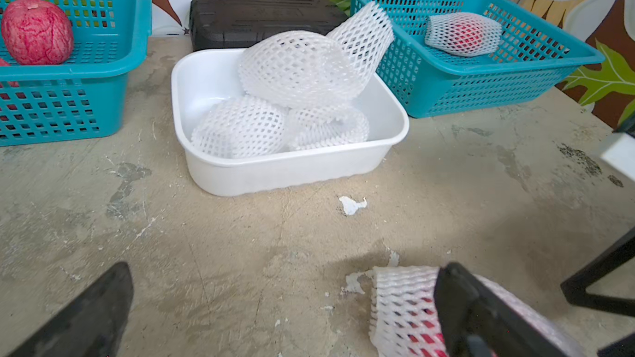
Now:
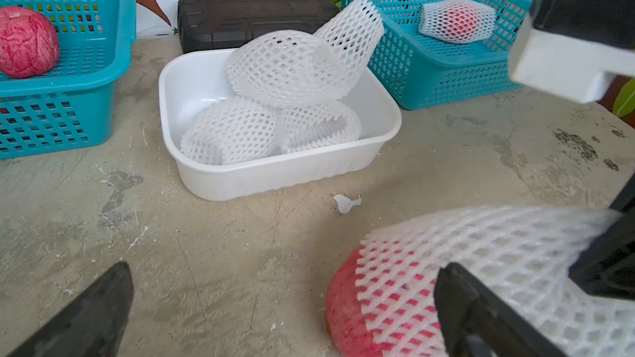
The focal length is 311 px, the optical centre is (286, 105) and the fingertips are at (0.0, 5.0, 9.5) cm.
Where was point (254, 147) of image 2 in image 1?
[263, 144]
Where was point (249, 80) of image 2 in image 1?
[260, 78]
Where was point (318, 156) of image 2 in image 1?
[326, 155]
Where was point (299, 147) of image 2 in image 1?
[308, 145]
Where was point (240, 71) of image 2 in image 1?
[251, 70]
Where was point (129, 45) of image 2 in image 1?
[145, 38]
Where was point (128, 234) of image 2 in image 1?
[135, 224]
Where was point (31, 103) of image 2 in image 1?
[47, 89]
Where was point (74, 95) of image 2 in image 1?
[89, 83]
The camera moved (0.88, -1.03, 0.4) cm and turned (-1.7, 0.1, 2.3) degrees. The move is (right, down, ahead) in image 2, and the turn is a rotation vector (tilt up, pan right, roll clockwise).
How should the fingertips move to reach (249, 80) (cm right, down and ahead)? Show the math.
Match in image 1: (260, 78)
Lens distortion: small
Corrected for the turn = (260, 78) rotated by (1.7, -0.1, -2.3) degrees = (258, 70)
Parallax in y = 70 - 80 = -10 px
Pixels from centre = 70 - 105 = -35 px
Depth = (focal length * move down - pixels from centre * move ahead) / parallax = (311 * (-1.03) - (-35) * 0.4) / (-10) = (-320.33 - (-14)) / (-10) = -306.33 / (-10) = 30.6 cm
Right of the camera: about -3.6 cm
Down from the camera: about -2.3 cm
From the fingertips = (right, down, depth) - fingertips = (-3.6, -2.3, 30.6) - (0.0, 5.0, 9.5) = (-3.6, -7.3, 21.1) cm
Is that point where the fingertips would close? no
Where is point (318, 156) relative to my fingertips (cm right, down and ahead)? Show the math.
Match in image 1: (326, 155)
Lens distortion: small
Corrected for the turn = (326, 155) rotated by (1.7, -0.1, -2.3) degrees = (327, 144)
Parallax in y = 144 - 156 = -12 px
Pixels from centre = 144 - 105 = 39 px
Depth = (focal length * move down - pixels from centre * move ahead) / parallax = (311 * (-1.03) - 39 * 0.4) / (-12) = (-320.33 - 15.6) / (-12) = -335.93 / (-12) = 28.0 cm
Right of the camera: about 2.9 cm
Down from the camera: about 4.2 cm
From the fingertips = (right, down, depth) - fingertips = (2.9, 4.2, 28.0) - (0.0, 5.0, 9.5) = (2.9, -0.8, 18.5) cm
Is that point where the fingertips would close? no
